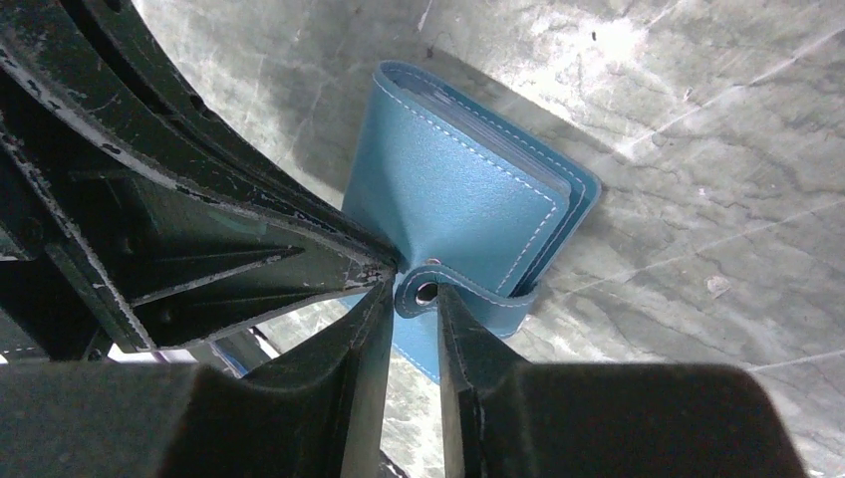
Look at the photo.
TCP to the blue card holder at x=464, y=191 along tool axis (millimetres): 12
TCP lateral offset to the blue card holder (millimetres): 16 to the right
